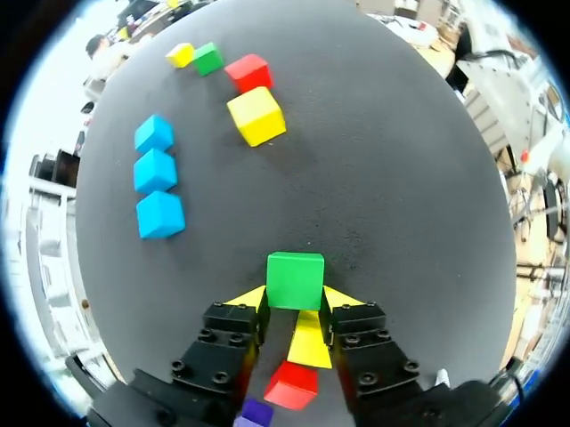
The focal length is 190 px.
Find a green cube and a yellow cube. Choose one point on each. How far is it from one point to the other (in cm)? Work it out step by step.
Green cube: pixel (294, 278), depth ~ 9.5 cm
Yellow cube: pixel (309, 342), depth ~ 9.5 cm
Offset in the image plane ~ 4.4 cm
Depth offset = 9.5 - 9.5 = 0.0 cm
Straight-line distance = sqrt(offset in the image plane**2 + depth offset**2) = sqrt(4.4**2 + 0.0**2) = 4.4 cm
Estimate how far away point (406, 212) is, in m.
0.123
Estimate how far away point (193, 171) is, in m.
0.147
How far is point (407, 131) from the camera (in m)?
0.128
